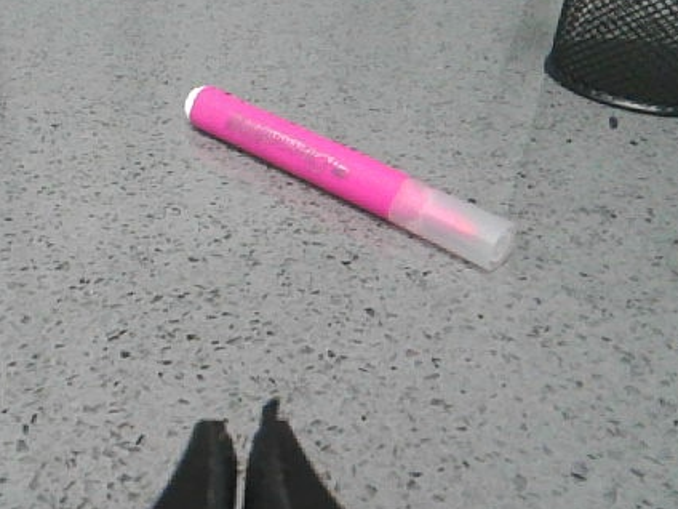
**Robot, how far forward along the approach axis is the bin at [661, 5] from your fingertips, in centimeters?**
24.2

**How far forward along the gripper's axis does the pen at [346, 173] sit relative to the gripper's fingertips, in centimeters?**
14.9

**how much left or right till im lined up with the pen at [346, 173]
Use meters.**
0.036 right

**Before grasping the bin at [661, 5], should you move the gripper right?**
Yes.

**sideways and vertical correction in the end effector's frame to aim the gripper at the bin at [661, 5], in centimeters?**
17.6 right; 5.2 up

